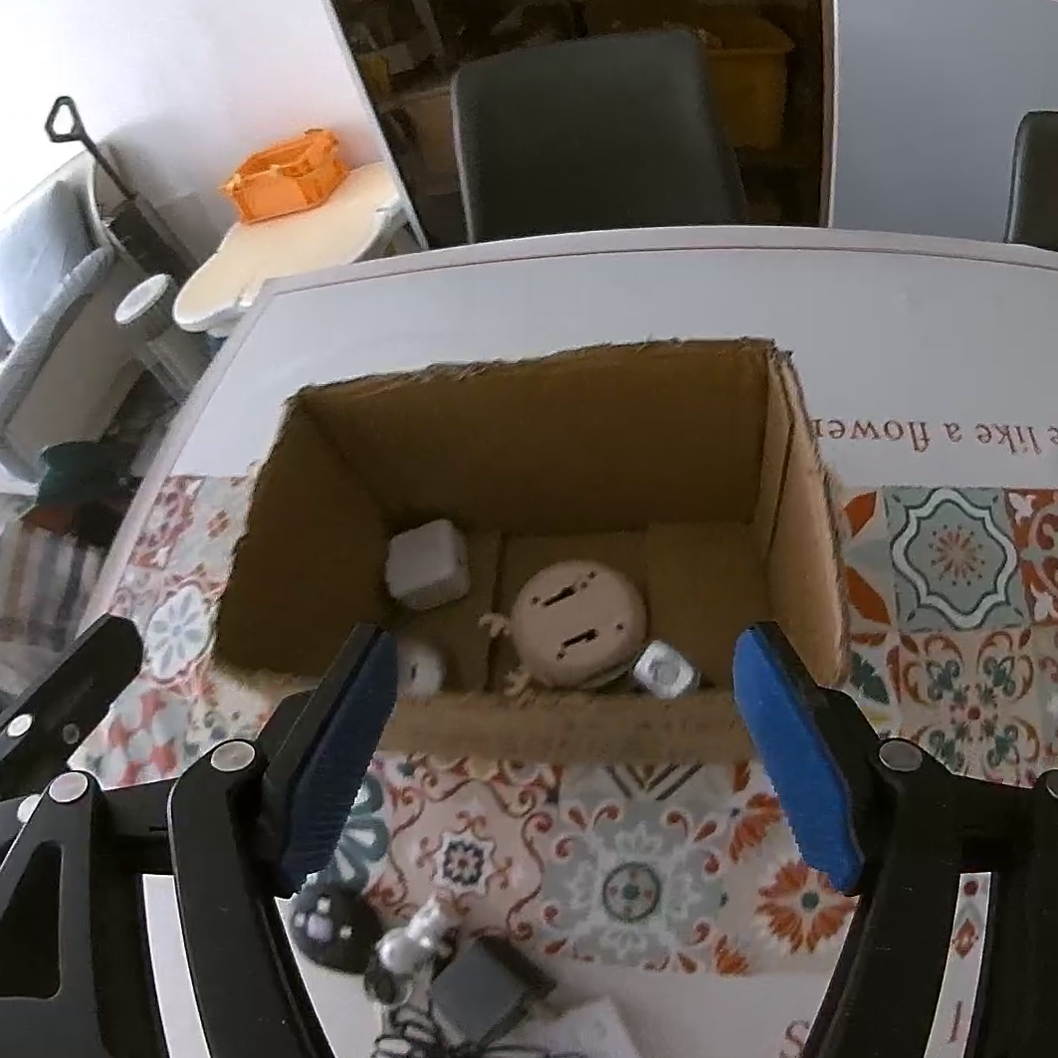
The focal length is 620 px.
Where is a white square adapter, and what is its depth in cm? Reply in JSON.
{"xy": [430, 563], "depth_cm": 34.6}
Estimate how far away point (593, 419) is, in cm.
28.8
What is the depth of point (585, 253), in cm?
56.3
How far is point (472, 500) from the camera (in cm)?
35.1
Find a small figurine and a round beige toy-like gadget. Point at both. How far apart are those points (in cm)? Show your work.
Small figurine: pixel (413, 947), depth ≈ 23.7 cm
Round beige toy-like gadget: pixel (579, 628), depth ≈ 31.0 cm
Offset across the image ≈ 18.1 cm
Depth offset = 31.0 − 23.7 = 7.3 cm
Straight-line distance = √(offset across the image² + depth offset²) = √(18.1² + 7.3²) = 19.5 cm
